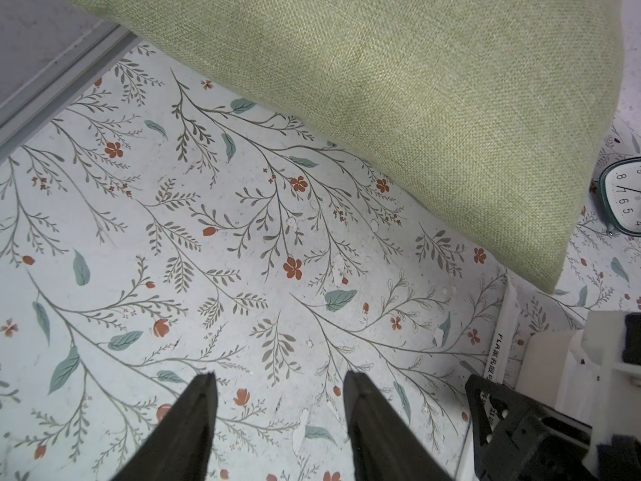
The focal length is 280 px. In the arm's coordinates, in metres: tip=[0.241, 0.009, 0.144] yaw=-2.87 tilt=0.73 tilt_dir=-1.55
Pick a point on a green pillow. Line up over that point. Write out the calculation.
Green pillow: pixel (464, 85)
Going straight down, the gripper lands at: (251, 338)
Error right in the picture ≈ 0.105 m
Error up in the picture ≈ 0.138 m
Picture right, in the arm's axes = (cos(yaw), sin(yaw)) = (cos(-2.87), sin(-2.87)) = (-0.963, -0.268)
Picture up, in the arm's axes = (-sin(yaw), cos(yaw)) = (0.268, -0.963)
Move = error right × picture right + error up × picture up = 0.105 × (-0.963, -0.268) + 0.138 × (0.268, -0.963) = (-0.064, -0.161) m
Goal = tip + move = (0.241, 0.009) + (-0.064, -0.161) = (0.177, -0.152) m
Distance to move = √((-0.064)² + (-0.161)²) = 0.173 m
Lined up before the move (within 0.02 m)? 0.173 ≥ 0.02, so no
